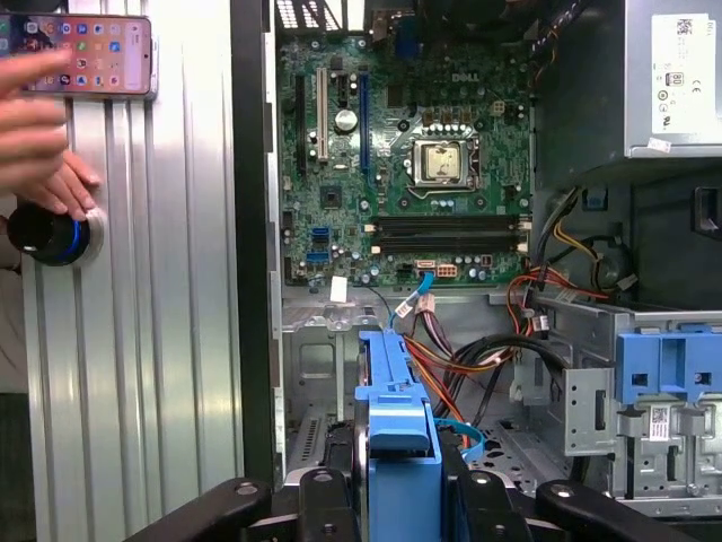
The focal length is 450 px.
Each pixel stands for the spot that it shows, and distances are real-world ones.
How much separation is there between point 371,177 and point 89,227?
0.28 metres

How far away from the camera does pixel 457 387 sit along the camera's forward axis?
404 millimetres

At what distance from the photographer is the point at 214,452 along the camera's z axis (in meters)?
0.47

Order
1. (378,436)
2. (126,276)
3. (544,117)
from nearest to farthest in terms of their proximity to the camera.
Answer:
(378,436) < (544,117) < (126,276)

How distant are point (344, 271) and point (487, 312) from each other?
153 millimetres

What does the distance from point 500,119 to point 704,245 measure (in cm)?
20.7

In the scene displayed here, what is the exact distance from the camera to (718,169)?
0.33 m

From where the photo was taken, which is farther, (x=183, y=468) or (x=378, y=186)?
(x=183, y=468)

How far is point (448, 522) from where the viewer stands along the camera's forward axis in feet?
0.39

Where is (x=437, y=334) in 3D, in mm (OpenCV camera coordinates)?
(73, 55, 425)

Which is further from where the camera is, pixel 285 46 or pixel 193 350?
pixel 193 350

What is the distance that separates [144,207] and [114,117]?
0.310ft

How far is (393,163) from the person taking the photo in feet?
1.43

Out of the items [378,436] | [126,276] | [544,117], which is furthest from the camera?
[126,276]

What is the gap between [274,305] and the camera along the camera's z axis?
11.48 inches

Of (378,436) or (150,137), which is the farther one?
(150,137)

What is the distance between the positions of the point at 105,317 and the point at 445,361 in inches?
13.57

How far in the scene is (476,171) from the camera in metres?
0.43

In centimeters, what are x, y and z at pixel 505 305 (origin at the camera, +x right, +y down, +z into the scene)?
(14.9, 3.0, 45.7)

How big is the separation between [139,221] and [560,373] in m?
0.42

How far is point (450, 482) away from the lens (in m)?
0.12

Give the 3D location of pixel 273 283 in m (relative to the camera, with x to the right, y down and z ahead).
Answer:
(-0.057, 0.005, 0.290)

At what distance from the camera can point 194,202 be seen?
0.45m
